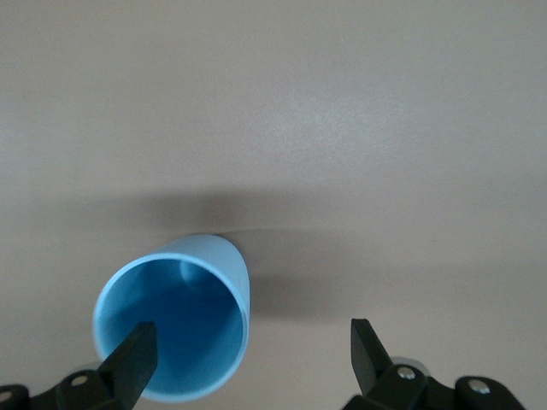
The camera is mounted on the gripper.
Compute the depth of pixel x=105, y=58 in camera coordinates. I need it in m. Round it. About 0.24m
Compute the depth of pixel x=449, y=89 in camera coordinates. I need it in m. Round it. About 0.24m
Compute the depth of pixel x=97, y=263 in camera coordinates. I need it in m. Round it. About 0.26m
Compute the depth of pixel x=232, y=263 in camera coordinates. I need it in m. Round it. About 0.21m
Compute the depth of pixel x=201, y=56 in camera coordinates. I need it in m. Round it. About 0.24m
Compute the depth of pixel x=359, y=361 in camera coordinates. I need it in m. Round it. About 0.13m
